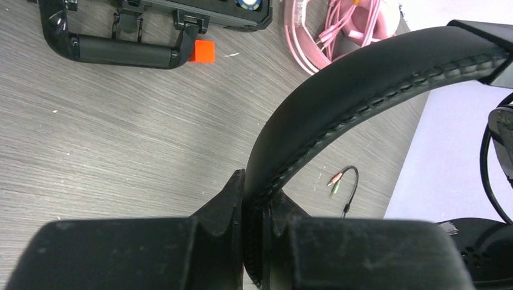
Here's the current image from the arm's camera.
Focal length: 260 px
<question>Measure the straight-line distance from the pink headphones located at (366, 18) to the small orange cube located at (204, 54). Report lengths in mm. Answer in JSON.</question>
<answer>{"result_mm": 272}</answer>
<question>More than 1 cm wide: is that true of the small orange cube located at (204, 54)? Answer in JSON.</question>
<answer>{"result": true}</answer>
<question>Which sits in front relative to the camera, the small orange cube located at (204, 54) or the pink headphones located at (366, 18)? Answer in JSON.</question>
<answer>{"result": "small orange cube"}</answer>
